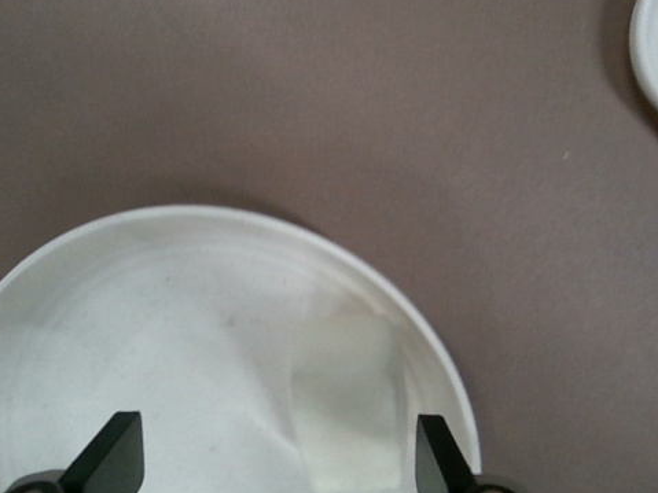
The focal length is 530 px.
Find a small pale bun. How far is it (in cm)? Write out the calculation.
Position in the image: (345, 409)
Edges: (342, 315), (354, 490)
Size in pixels = √((354 − 342)² + (490 − 315)²) = 175 px
Actual size ≈ 6.8 cm
Depth = focal length × actual size ÷ size in pixels = 530 × 6.8 ÷ 175 = 20.6 cm
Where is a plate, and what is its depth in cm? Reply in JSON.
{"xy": [143, 327], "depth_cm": 20.1}
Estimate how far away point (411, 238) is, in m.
0.193
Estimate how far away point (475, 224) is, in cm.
19.0
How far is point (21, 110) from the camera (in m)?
0.195
